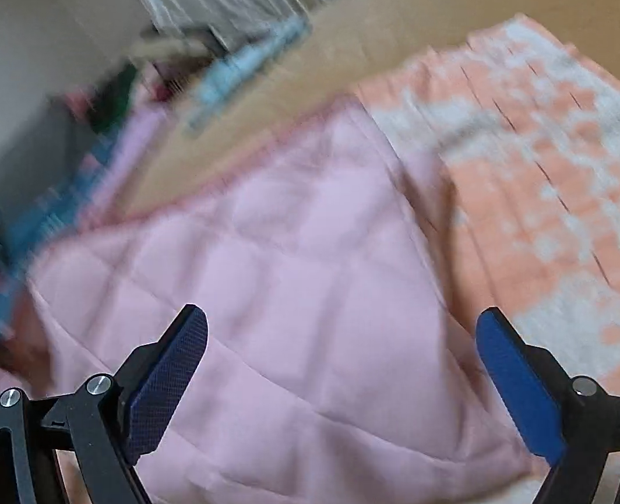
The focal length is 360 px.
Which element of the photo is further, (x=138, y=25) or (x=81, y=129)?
(x=138, y=25)

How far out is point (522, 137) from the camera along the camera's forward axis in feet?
0.878

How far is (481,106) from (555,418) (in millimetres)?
346

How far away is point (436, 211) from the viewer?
10.39 inches

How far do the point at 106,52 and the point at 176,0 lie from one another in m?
0.847

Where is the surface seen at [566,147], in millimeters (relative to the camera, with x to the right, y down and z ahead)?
(216, -84, 236)

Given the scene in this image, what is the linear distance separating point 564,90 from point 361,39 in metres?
0.536

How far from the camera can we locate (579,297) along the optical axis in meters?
0.176

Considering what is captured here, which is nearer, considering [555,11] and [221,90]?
[555,11]

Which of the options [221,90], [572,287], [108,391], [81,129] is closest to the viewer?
[108,391]

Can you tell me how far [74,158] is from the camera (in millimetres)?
1691

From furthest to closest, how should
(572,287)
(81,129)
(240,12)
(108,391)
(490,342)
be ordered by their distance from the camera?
1. (240,12)
2. (81,129)
3. (572,287)
4. (490,342)
5. (108,391)

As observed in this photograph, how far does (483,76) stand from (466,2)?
0.335 metres

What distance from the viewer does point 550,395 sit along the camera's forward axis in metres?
0.062

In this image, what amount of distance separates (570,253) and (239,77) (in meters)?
1.003

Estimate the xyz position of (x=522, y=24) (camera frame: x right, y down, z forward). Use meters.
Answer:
(0.299, -0.319, 0.365)

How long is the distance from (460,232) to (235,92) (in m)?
0.906

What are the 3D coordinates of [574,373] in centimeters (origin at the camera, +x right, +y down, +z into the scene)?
(14.7, 7.5, 15.4)

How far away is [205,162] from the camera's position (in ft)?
2.450

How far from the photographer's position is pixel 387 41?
58.9 cm

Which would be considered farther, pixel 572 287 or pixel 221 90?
pixel 221 90

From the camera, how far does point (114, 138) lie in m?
1.264

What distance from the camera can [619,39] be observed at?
242 millimetres
